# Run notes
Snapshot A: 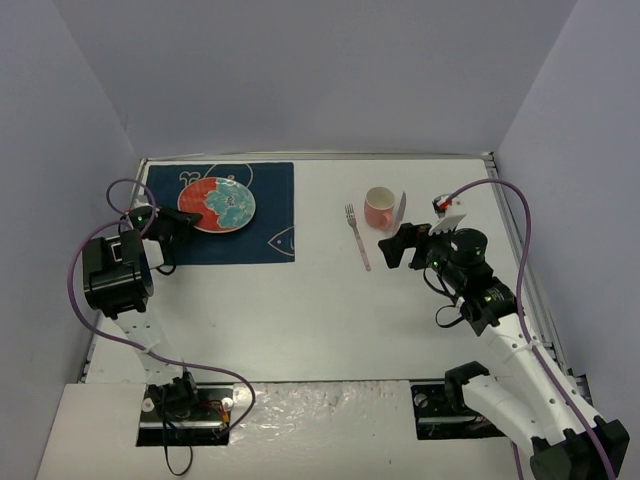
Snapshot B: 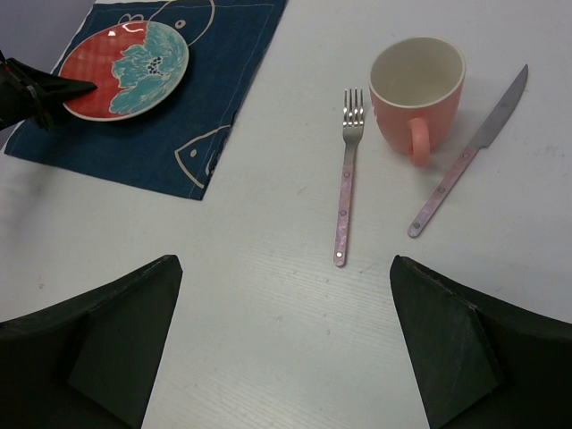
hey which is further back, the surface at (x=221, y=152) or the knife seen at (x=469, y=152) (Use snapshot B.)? surface at (x=221, y=152)
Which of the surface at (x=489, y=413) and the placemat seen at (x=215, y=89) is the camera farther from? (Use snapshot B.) placemat seen at (x=215, y=89)
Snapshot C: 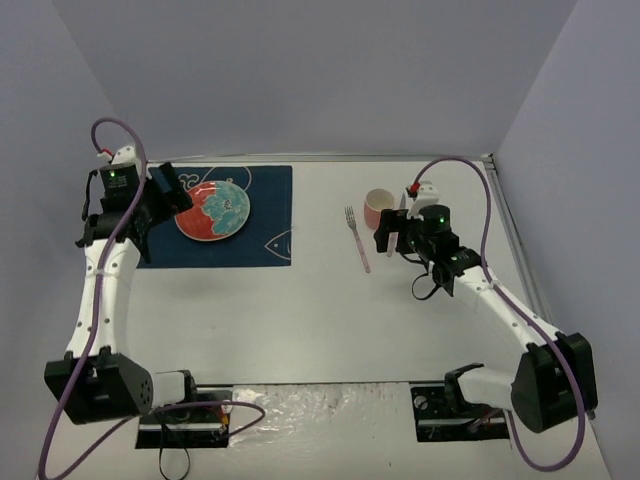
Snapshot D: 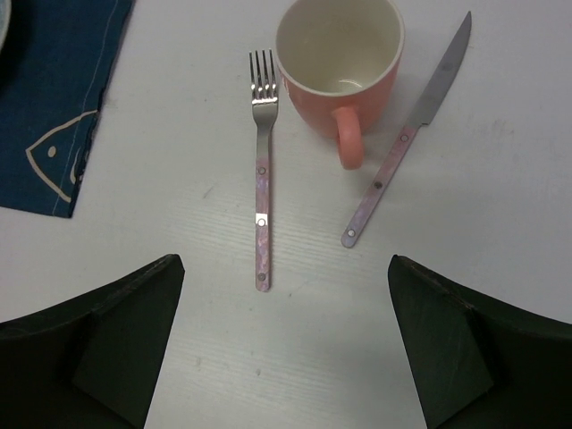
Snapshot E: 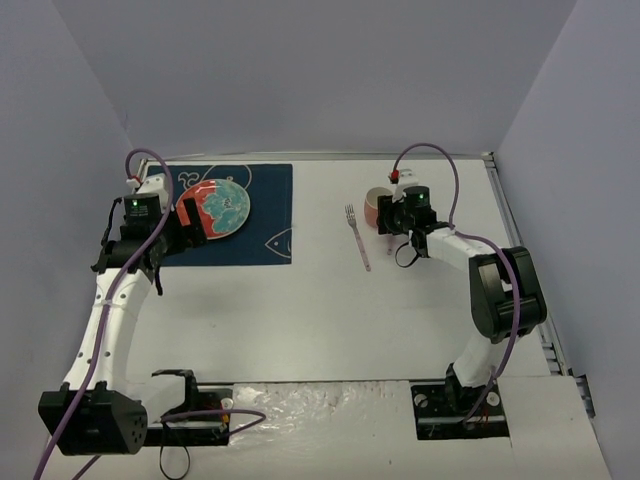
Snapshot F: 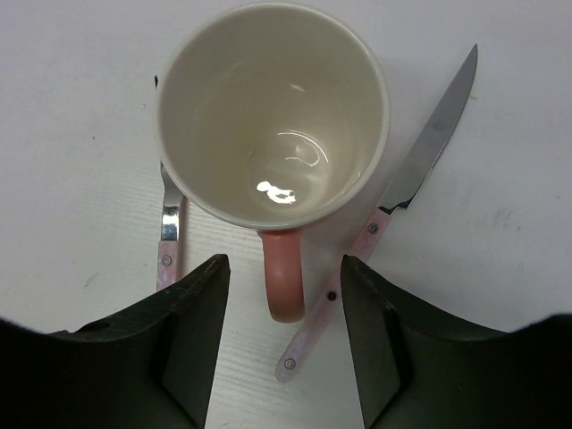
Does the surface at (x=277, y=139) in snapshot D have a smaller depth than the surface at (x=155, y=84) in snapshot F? no
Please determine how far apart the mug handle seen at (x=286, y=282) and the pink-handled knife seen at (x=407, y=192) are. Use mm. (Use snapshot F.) 119
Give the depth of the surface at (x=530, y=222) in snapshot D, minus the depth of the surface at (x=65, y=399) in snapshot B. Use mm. 194
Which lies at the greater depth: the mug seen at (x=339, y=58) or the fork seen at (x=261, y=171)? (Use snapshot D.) fork
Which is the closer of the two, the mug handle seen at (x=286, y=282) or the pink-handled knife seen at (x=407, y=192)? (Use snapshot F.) mug handle
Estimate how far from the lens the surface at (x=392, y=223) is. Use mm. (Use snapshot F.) 212
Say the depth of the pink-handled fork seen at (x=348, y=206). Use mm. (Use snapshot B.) 385
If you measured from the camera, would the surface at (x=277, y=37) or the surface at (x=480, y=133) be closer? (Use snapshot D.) surface at (x=277, y=37)
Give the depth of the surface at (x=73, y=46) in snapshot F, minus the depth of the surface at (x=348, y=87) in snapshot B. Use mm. -212
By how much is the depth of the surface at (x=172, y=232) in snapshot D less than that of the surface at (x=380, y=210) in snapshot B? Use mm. 56
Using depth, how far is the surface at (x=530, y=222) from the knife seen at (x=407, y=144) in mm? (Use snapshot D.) 112
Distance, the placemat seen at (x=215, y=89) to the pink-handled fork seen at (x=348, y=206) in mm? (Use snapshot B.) 283
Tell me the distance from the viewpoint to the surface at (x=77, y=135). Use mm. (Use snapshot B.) 593
